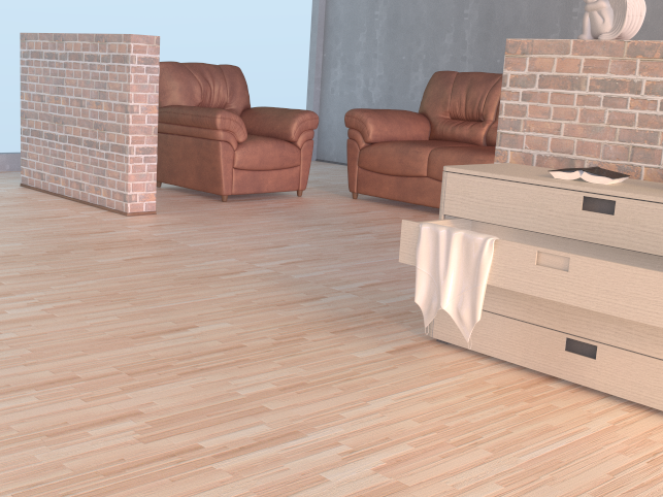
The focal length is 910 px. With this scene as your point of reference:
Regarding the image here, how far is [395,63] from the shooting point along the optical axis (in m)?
8.60

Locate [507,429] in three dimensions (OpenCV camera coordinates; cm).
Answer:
(47, 48, 245)

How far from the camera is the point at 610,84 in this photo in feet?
10.3

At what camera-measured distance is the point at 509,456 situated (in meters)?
2.27

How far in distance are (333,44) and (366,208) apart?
3.37 meters

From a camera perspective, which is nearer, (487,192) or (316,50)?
(487,192)

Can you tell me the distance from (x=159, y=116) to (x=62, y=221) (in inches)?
62.6

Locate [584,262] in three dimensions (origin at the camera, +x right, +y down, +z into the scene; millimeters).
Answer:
(682, 38, 2518)

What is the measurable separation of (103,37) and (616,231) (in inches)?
146

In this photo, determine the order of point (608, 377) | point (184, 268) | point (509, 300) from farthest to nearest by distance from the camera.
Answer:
point (184, 268), point (509, 300), point (608, 377)

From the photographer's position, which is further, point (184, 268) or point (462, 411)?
point (184, 268)

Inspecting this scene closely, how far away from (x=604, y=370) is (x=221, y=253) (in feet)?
7.34

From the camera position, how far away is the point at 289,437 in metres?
2.28

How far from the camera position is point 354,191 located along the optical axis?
6696 millimetres

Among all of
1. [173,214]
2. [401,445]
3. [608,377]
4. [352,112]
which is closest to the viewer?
[401,445]

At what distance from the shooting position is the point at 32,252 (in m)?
4.24

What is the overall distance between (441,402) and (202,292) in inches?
54.6

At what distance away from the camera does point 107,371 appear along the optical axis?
267cm

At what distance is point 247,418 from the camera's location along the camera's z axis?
239 centimetres

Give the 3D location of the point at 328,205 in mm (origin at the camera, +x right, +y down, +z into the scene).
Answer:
(-23, -295, 6325)

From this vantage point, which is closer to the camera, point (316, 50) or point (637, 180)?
point (637, 180)

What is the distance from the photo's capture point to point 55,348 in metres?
2.85

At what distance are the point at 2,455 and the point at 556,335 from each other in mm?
1656
